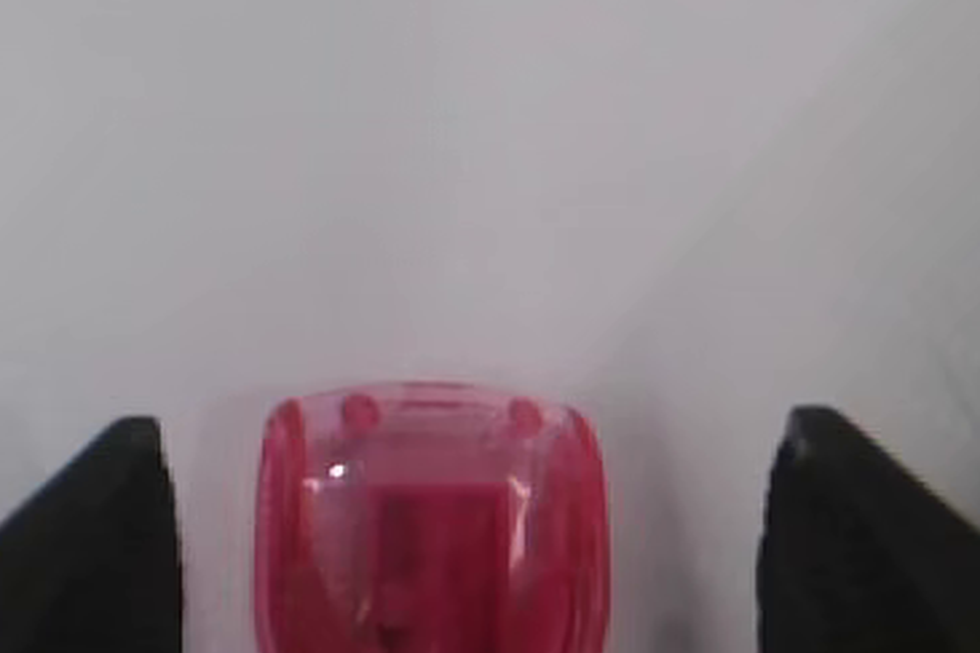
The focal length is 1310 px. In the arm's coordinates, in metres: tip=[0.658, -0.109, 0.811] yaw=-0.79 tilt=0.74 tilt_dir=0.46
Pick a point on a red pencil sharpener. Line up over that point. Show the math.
Red pencil sharpener: pixel (427, 582)
Where the gripper would land: (411, 461)
Gap right in the picture: about 0.001 m
Gap up in the picture: about -0.013 m
Picture right, in the arm's axes = (cos(yaw), sin(yaw)) = (cos(-0.79), sin(-0.79)) = (0.704, -0.710)
Picture up, in the arm's axes = (-sin(yaw), cos(yaw)) = (0.710, 0.704)
Move = gap right * picture right + gap up * picture up = 0.001 * (0.704, -0.710) + (-0.013) * (0.710, 0.704) = (-0.009, -0.010) m
Goal = tip + move = (0.658, -0.109) + (-0.009, -0.010) = (0.649, -0.119) m
Length of the move = sqrt((-0.009)^2 + (-0.010)^2) = 0.013 m
Lined up already (within 0.02 m)? 0.013 < 0.02, so yes
